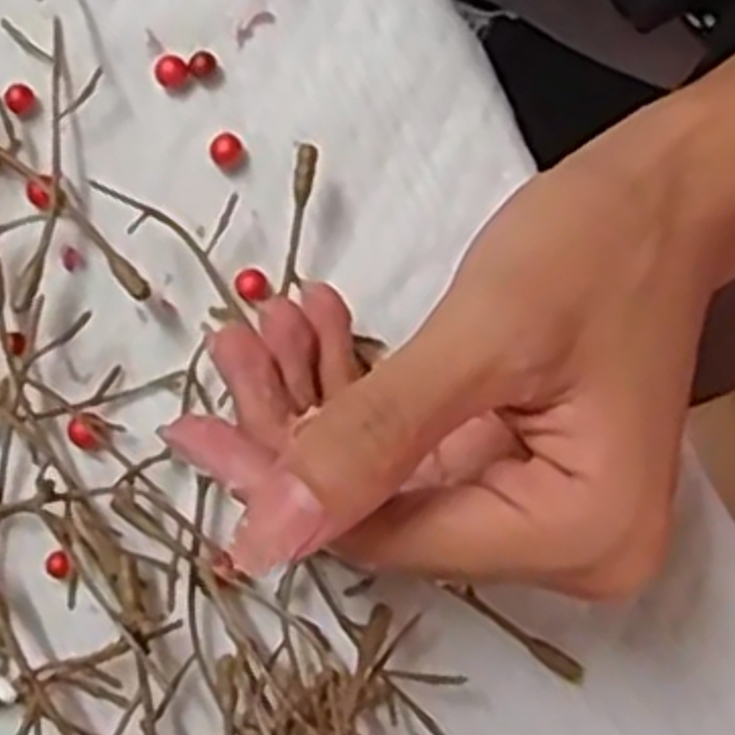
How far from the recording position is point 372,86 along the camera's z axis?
1.026 ft

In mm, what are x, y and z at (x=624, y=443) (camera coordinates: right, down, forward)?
(48, 14, 234)

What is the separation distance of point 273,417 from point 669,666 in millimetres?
111

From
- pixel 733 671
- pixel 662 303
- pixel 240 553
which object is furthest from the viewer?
pixel 733 671

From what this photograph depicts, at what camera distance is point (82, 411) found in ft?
0.974

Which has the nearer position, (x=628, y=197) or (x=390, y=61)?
(x=628, y=197)

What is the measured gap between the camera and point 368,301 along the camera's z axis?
1.000 ft

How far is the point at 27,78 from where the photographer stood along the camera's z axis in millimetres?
315

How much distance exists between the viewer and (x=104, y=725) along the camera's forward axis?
0.291 meters

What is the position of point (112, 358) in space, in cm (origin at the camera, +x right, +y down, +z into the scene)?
(-6.3, -0.2, 30.6)

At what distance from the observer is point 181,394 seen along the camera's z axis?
0.302 meters

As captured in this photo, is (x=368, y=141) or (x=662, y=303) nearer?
(x=662, y=303)

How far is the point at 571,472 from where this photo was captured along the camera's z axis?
23.6 centimetres

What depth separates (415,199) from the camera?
1.017 feet

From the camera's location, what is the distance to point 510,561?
0.236m

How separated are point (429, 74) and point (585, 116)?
18.8 cm

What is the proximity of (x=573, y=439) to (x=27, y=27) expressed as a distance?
182 millimetres

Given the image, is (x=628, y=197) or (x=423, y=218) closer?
(x=628, y=197)

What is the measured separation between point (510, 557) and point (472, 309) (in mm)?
48

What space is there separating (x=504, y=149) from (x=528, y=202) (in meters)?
0.068

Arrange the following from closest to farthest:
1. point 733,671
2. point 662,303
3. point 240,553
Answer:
point 240,553 < point 662,303 < point 733,671

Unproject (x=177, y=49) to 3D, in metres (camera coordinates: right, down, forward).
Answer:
(-0.049, -0.082, 0.316)
